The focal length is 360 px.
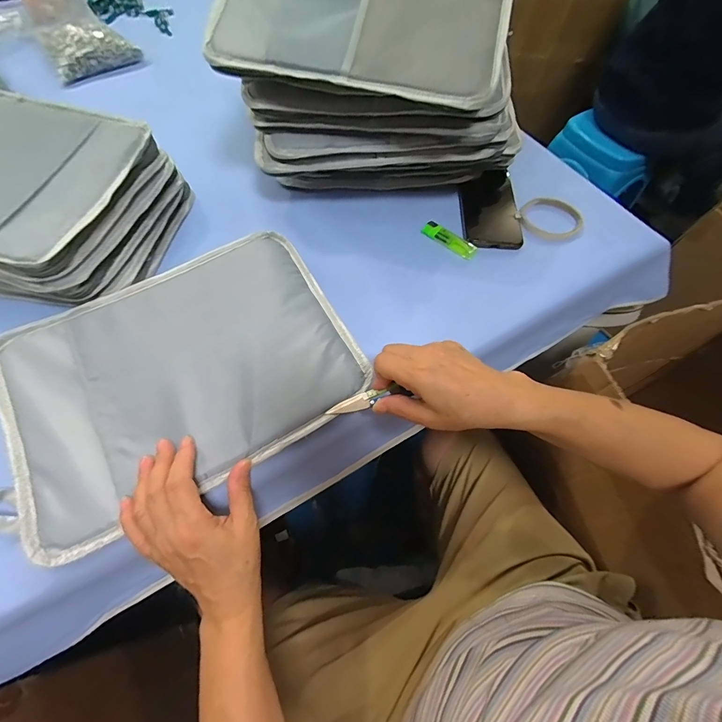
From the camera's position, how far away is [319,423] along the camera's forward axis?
0.342m

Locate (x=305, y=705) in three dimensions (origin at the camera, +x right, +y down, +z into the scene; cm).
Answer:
(-6.3, 38.7, 40.6)

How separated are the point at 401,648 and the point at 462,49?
0.666m

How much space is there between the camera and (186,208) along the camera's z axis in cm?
50.5

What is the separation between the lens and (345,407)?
345 mm

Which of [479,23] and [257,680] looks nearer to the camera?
[257,680]

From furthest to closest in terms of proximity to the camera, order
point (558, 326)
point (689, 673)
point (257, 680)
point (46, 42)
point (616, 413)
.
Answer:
point (46, 42) > point (558, 326) > point (616, 413) > point (257, 680) > point (689, 673)

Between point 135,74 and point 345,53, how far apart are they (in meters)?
0.552

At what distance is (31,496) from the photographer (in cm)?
30.1

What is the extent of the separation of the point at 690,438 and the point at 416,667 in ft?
1.197

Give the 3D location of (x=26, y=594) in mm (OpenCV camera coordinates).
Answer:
(-264, 184, 285)

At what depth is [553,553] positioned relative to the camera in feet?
1.503

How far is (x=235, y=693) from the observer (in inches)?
10.21

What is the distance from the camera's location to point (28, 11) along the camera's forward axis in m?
0.693

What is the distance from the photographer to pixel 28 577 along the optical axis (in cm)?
28.8

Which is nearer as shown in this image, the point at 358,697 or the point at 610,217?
the point at 358,697

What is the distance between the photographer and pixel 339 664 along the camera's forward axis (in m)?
0.422

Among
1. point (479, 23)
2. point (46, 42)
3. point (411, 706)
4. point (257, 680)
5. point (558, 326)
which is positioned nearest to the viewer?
point (257, 680)

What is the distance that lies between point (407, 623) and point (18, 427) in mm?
461

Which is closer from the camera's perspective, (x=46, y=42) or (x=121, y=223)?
(x=121, y=223)

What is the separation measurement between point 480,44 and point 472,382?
0.368m

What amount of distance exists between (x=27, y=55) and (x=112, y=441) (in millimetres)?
820

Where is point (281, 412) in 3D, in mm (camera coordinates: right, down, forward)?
(-78, 51, 354)
